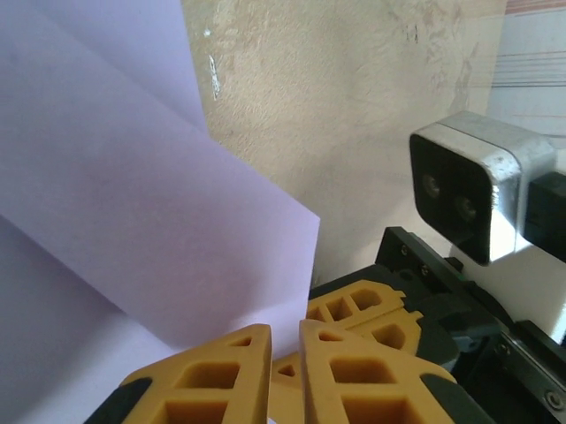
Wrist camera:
Is it more than 0.1 meters from the camera to point 391,310?
[a] Yes
[b] No

[a] Yes

Point 424,49: more than 0.6 meters from the lens or not?
[a] No
[b] Yes

[a] No

Does the camera see point 19,62 from a shorter distance than point 244,316?
[a] Yes
[b] No

[a] Yes

camera to point 315,208 distance pls
[a] 0.078 meters
[b] 0.036 meters
[c] 0.166 meters
[d] 0.357 meters

[c] 0.166 meters

Let me know the depth of point 485,110.
[a] 0.238 meters
[b] 0.522 meters

[b] 0.522 meters

distance from camera to point 178,20?
[a] 0.052 meters
[b] 0.090 meters
[c] 0.156 meters

[b] 0.090 meters

